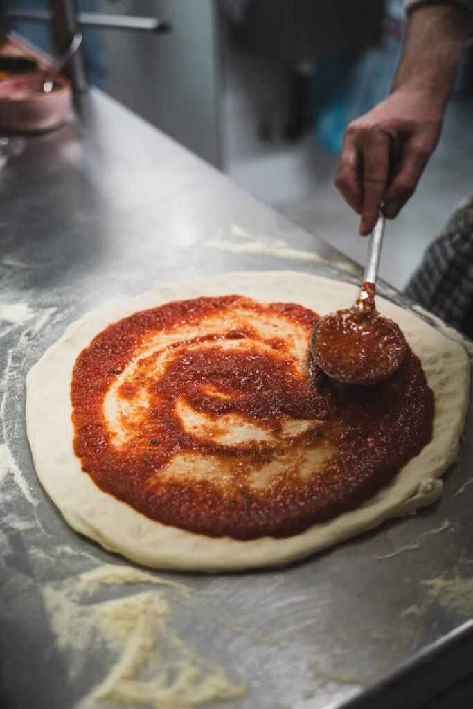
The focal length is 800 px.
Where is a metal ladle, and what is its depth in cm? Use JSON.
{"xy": [360, 332], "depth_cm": 45.0}
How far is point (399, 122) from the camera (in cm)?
47.7
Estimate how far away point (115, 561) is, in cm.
36.5
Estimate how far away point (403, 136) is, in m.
0.48
